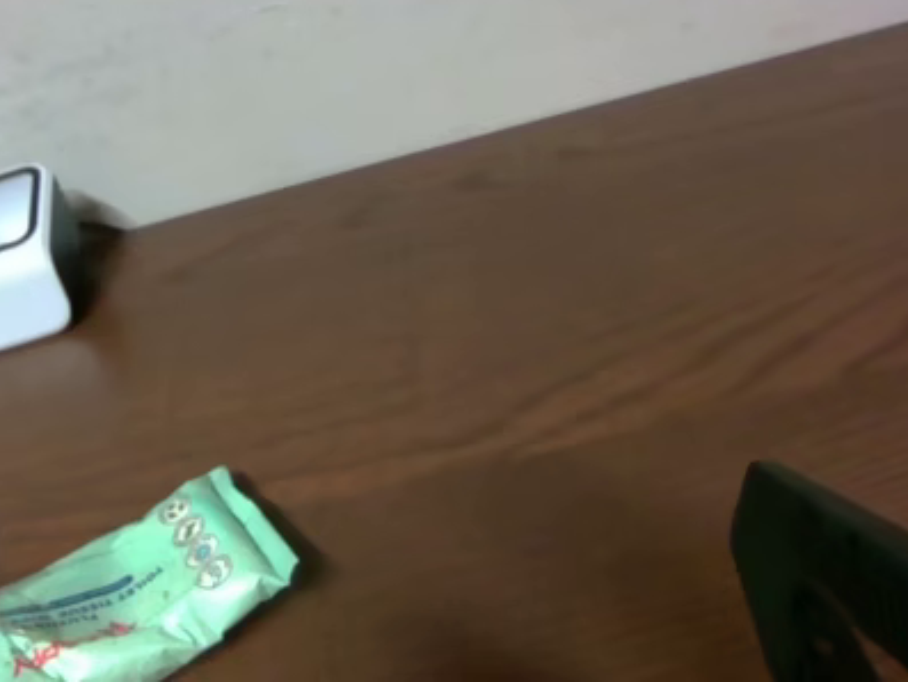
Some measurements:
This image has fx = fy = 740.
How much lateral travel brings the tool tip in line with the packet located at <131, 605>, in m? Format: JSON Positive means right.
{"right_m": -0.080}
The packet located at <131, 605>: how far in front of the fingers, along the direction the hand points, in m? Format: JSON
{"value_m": 0.121}
